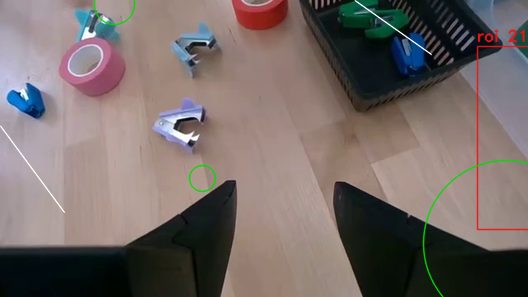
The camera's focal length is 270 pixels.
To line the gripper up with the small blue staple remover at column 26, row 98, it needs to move 27.1 centimeters left.
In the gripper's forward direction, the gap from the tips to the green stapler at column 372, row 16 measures 20.0 centimeters.
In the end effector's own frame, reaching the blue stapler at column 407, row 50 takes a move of 12.3 centimeters right, 5.3 centimeters up and 16.7 centimeters forward.
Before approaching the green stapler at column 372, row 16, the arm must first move 9.9 centimeters right and 8.5 centimeters up.
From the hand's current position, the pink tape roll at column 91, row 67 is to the left.
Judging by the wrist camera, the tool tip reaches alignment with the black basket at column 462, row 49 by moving up.
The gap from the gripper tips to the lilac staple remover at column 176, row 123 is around 18.0 centimeters.
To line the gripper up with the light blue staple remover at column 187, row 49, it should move 9.3 centimeters left and 5.3 centimeters up.
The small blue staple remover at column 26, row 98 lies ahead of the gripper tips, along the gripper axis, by 19.6 centimeters.
